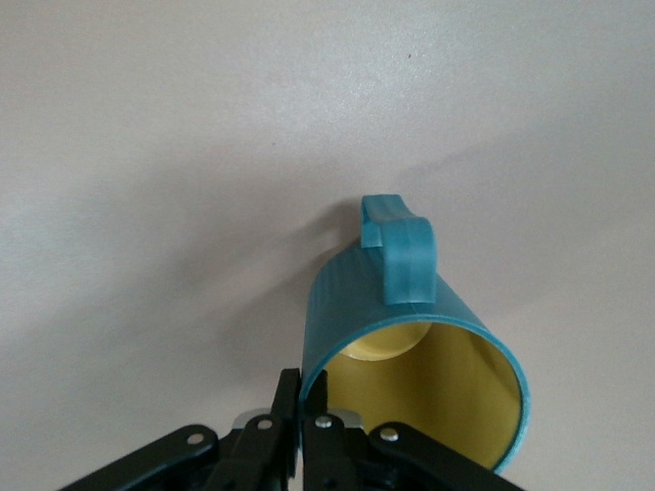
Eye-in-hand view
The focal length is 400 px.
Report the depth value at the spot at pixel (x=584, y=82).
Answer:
about 21.6 centimeters
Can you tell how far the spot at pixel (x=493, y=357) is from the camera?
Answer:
about 16.2 centimeters
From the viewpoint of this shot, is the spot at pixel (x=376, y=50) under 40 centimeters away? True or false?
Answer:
true
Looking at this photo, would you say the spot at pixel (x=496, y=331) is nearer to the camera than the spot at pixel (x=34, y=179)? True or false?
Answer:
false
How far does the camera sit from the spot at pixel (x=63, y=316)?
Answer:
about 22.1 centimeters
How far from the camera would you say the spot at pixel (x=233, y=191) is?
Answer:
about 21.3 centimeters
